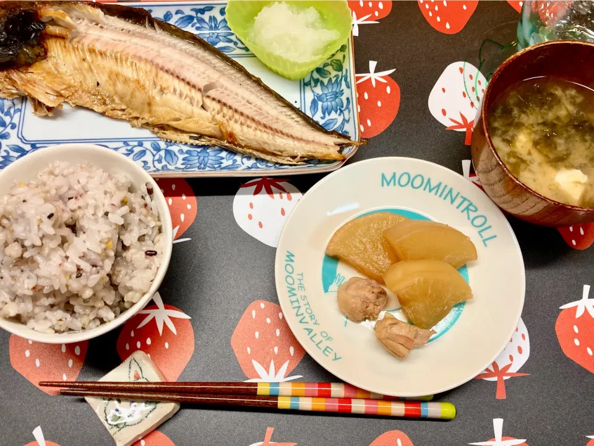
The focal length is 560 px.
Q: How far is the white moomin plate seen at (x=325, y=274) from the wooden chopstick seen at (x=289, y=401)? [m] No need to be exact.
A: 0.07
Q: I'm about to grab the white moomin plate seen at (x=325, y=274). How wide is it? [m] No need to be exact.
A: 0.15
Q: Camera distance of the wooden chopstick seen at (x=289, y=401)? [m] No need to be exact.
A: 0.31
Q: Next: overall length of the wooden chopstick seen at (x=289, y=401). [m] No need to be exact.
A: 0.22
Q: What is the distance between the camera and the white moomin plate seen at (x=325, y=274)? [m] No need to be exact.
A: 0.33
